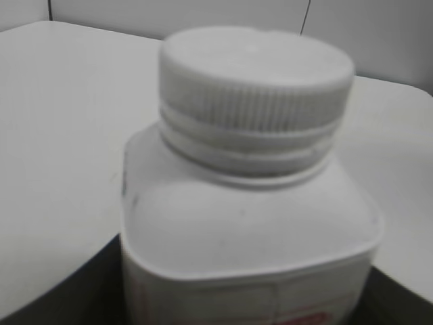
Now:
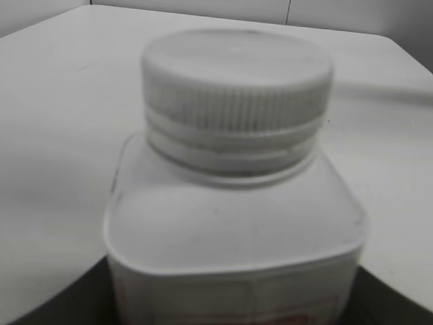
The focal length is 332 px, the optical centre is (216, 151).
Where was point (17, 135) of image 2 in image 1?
out of view
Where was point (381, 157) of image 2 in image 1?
out of view
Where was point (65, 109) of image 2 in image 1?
out of view
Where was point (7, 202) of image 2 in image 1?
out of view
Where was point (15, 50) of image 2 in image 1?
out of view
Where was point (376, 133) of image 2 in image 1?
out of view
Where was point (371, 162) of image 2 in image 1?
out of view
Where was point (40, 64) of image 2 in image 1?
out of view
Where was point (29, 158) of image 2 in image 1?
out of view
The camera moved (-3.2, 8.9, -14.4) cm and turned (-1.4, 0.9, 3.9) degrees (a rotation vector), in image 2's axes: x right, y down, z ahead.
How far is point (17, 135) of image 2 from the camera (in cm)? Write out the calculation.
Match in image 1: out of view, so can't triangulate
Estimated depth ≈ 26.3 cm
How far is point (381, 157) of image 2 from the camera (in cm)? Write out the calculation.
Match in image 1: out of view, so can't triangulate
Estimated depth ≈ 27.2 cm
